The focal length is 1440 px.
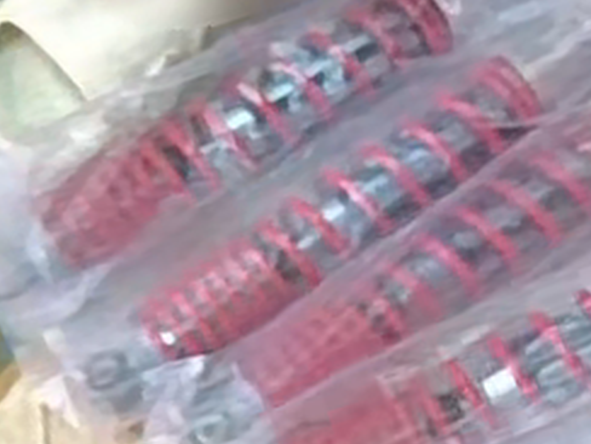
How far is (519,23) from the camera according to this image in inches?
31.04

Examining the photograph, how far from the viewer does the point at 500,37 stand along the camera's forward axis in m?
0.78

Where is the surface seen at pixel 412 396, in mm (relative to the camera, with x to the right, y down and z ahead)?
(56, 83, 684)

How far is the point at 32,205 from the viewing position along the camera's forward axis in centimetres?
73.4

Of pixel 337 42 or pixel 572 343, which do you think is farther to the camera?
pixel 337 42

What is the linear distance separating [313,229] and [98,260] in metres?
0.11

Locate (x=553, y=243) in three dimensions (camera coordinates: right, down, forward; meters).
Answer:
(0.135, 0.011, 0.755)

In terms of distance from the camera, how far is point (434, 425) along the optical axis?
2.246ft

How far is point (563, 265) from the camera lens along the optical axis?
2.499 feet

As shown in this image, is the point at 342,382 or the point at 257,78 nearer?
the point at 342,382

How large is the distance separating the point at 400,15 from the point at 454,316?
169 millimetres

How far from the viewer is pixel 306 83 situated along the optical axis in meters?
0.77

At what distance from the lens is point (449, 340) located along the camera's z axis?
0.68 metres

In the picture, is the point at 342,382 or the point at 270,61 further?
the point at 270,61

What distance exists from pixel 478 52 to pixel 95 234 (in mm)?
227

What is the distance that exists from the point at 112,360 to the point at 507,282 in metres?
0.21

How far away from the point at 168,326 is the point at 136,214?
0.209 ft

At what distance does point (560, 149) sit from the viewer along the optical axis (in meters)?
0.75

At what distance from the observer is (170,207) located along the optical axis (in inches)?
29.47

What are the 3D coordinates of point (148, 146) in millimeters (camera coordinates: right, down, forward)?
(-76, -39, 754)

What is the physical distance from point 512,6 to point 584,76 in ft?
0.19
